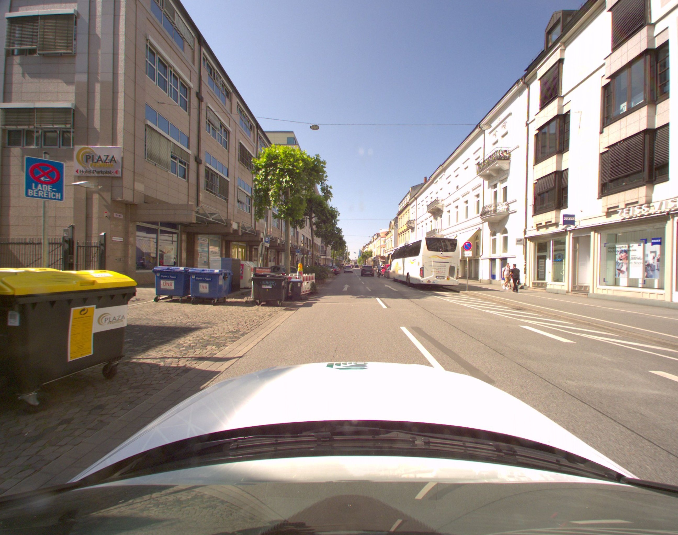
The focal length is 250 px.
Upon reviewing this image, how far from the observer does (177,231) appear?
16699 mm

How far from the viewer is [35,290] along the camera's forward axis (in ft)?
8.48

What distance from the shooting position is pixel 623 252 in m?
11.9

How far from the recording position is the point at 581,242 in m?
14.1

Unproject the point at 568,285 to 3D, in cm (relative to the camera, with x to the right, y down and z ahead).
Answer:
(1255, 107, 1416)

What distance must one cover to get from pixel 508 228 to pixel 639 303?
10199mm

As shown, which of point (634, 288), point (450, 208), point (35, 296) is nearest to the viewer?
point (35, 296)

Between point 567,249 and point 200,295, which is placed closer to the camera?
point 200,295

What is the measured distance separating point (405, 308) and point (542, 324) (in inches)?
153

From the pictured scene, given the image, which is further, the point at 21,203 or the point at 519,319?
the point at 21,203

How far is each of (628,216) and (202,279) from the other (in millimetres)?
17887

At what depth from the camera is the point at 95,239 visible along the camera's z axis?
12143 millimetres

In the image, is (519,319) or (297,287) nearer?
(519,319)

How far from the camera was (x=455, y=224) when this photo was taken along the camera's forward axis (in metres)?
30.2

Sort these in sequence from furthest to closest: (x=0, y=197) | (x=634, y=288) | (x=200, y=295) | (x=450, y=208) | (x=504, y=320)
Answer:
1. (x=450, y=208)
2. (x=0, y=197)
3. (x=634, y=288)
4. (x=200, y=295)
5. (x=504, y=320)

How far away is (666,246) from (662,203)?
162 cm

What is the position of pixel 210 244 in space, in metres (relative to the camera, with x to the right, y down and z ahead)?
(-10.94, -1.73, 20.91)

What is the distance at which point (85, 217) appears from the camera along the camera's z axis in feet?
39.7

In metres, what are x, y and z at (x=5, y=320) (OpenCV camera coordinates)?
(-3.44, 0.55, 2.58)

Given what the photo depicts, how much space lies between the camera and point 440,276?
16118 millimetres

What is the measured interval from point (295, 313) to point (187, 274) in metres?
4.66

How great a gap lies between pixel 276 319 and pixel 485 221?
882 inches

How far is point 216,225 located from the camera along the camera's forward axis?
1687 centimetres
